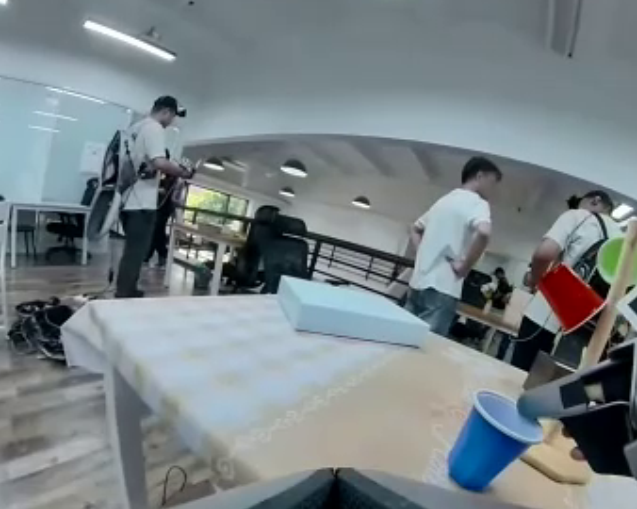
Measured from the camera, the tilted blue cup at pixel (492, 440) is eighteen centimetres away.
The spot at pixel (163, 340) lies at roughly thirty-six centimetres from the camera.
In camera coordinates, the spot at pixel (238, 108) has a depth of four hundred forty-nine centimetres.
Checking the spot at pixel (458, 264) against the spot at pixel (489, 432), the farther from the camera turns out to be the spot at pixel (458, 264).
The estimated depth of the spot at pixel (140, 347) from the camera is thirty-two centimetres.
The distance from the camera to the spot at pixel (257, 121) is four hundred twenty-five centimetres.
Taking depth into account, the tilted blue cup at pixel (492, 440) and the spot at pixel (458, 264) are one hundred fifty-four centimetres apart.
